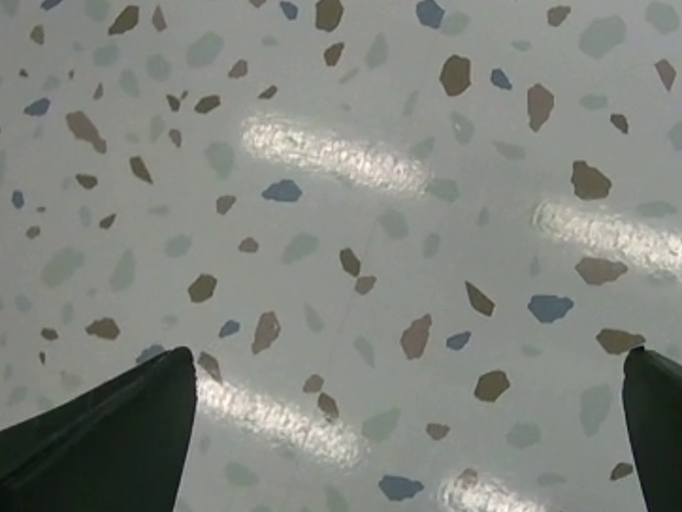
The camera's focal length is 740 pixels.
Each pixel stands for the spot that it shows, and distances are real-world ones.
What's the as-the-crow-flies distance from point <93, 102> to point <113, 413>? -> 0.315 m
Quick one: point <93, 102> or point <628, 255>, which is farther out from the camera? -> Point <93, 102>.
From this vantage point, how far off is point <121, 343>? -> I'd say 0.375 m.
Estimate the distance from the camera to point <113, 413>. -> About 0.112 m from the camera.
Depth of point <387, 95> from the viewer? -> It's roughly 0.345 m from the lens.
